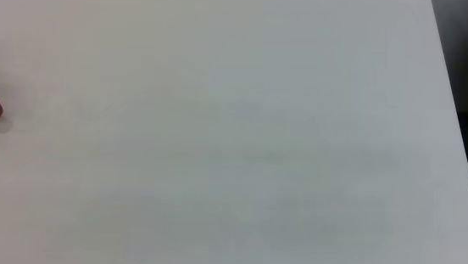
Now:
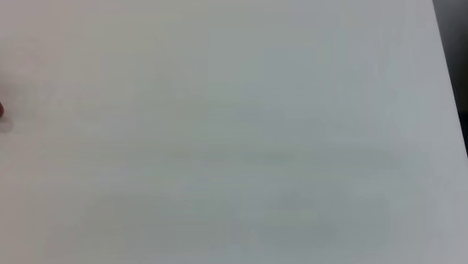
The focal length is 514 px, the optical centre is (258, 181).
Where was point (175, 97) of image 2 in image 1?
[173, 97]
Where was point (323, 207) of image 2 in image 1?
[321, 207]
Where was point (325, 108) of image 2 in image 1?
[324, 108]
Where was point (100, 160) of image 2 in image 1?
[98, 160]
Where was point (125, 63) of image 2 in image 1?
[123, 63]
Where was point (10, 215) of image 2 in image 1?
[9, 215]
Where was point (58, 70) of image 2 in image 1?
[57, 70]
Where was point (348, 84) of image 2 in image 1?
[346, 84]
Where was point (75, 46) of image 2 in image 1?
[74, 46]
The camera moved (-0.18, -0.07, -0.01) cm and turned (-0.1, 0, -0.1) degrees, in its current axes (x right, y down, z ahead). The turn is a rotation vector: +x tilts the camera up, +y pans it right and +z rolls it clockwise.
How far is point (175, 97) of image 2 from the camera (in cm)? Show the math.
Same point in image 1: (173, 97)
Lens distortion: small
Corrected for the turn = (173, 97) rotated by (0.1, 0, 0.1) degrees = (173, 96)
Disparity in x = 173 - 175 = -2 px, too small to triangulate
Depth ≈ 58.7 cm
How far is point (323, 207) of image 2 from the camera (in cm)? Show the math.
Same point in image 1: (321, 207)
Lens distortion: small
Corrected for the turn = (321, 207) rotated by (0.1, 0, 0.1) degrees = (321, 206)
Disparity in x = 321 - 323 = -2 px, too small to triangulate
Depth ≈ 52.4 cm
